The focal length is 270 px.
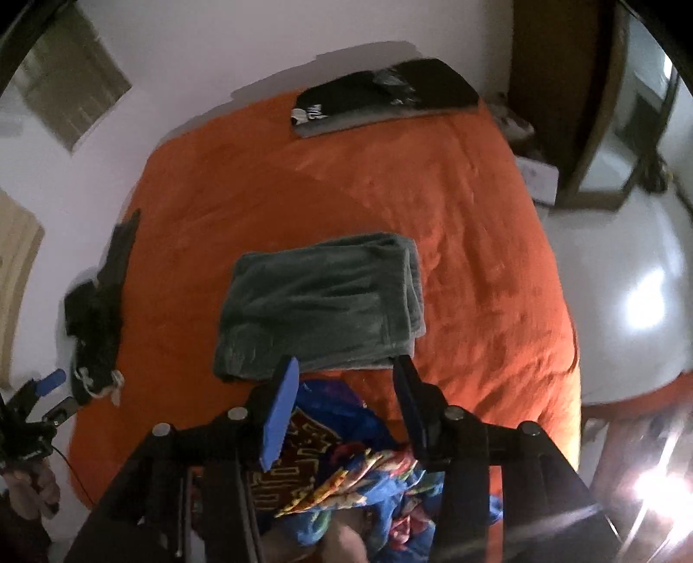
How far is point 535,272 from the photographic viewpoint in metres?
0.430

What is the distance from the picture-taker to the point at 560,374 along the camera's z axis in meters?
0.357

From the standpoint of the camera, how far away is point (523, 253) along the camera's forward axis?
449 millimetres

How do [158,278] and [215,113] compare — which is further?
[215,113]

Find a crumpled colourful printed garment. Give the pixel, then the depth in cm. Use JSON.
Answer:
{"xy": [346, 468], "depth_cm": 29.0}

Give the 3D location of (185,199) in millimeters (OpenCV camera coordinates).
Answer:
(-556, -323, 765)

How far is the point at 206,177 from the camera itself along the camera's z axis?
0.774m

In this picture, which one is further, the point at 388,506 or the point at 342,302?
the point at 342,302

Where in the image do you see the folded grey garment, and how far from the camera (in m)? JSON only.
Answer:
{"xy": [320, 303], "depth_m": 0.445}

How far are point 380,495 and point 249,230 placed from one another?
24.41 inches

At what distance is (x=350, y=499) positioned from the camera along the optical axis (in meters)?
0.270

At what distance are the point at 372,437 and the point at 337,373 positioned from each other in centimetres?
13.2

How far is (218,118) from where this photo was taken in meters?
0.949

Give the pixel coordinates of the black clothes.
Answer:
(98,312)

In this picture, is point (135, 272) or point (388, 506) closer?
point (388, 506)

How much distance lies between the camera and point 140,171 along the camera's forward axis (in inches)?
40.70

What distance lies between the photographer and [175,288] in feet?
2.056

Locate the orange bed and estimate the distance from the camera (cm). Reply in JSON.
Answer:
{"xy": [477, 242], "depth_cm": 48.6}

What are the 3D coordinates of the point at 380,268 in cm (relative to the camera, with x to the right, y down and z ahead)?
(6.1, -4.4, 46.6)

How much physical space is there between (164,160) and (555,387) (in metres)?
1.615

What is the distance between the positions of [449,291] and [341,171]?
40.2 cm
